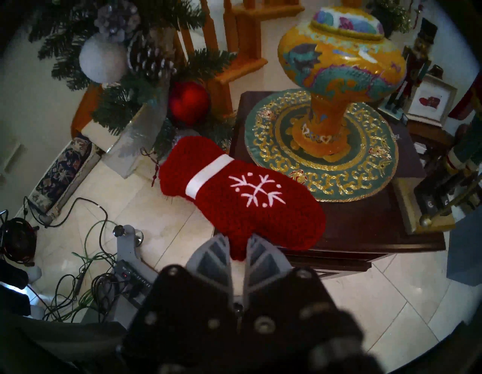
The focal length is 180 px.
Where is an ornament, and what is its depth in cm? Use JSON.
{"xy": [189, 103], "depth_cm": 29.6}
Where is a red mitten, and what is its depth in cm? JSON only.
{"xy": [243, 198], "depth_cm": 11.1}
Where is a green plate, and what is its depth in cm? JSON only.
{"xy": [364, 172], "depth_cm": 25.1}
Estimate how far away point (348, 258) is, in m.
0.364
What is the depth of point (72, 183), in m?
1.163
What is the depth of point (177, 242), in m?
0.929
